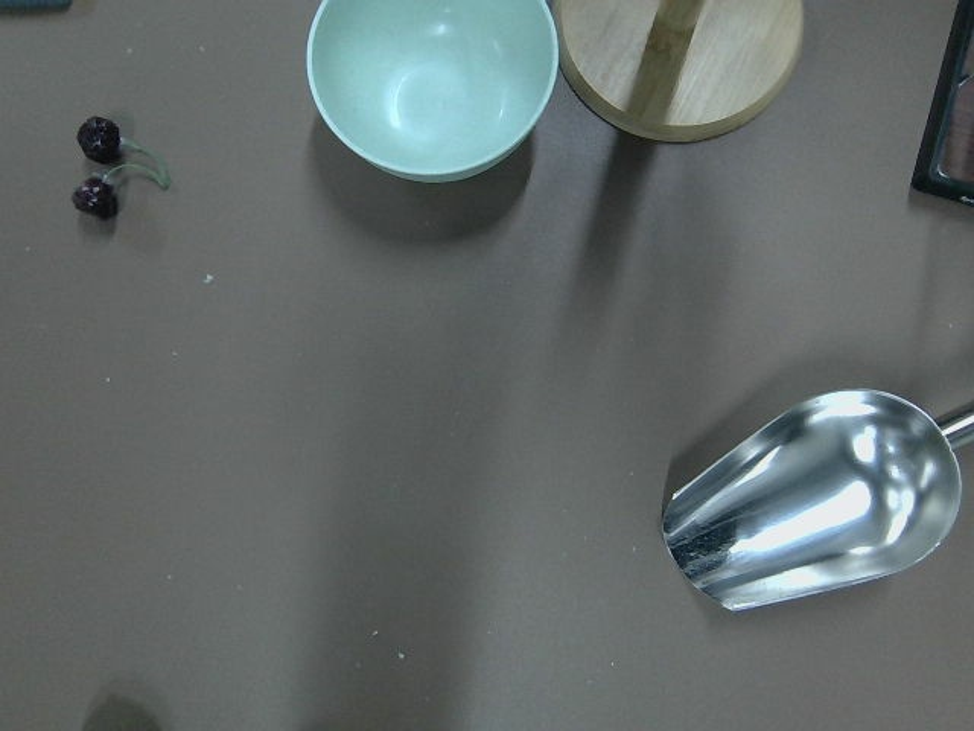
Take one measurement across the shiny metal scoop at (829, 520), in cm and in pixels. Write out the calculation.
Actual size ≈ 9.9 cm
Edge pixels: (801, 403), (845, 585)
Apparent size = √((845 − 801)² + (585 − 403)²) = 187 px
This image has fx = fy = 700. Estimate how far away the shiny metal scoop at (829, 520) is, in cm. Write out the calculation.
Distance from the camera = focal length × actual size ÷ apparent size = 700 × 9.9 ÷ 187 = 37.1 cm
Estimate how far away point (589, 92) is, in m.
0.420
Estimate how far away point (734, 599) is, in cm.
38.2
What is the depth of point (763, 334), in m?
0.409
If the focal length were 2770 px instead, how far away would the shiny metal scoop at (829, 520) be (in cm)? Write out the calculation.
Distance from the camera = focal length × actual size ÷ apparent size = 2770 × 9.9 ÷ 187 = 146.6 cm
